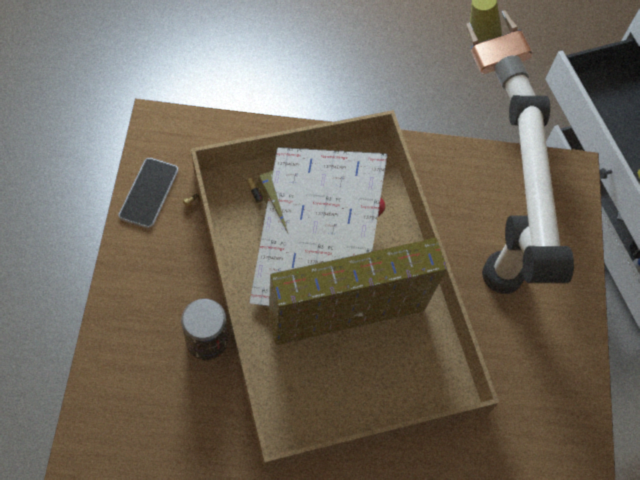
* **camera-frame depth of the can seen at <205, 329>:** 1.4 m.
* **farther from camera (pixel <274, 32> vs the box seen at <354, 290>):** Pixel <274, 32>.
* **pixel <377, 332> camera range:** 1.6 m.
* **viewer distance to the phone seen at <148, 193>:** 1.7 m.
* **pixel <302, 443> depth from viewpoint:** 1.5 m.
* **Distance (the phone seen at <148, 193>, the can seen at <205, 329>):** 0.4 m.
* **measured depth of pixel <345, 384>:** 1.5 m.
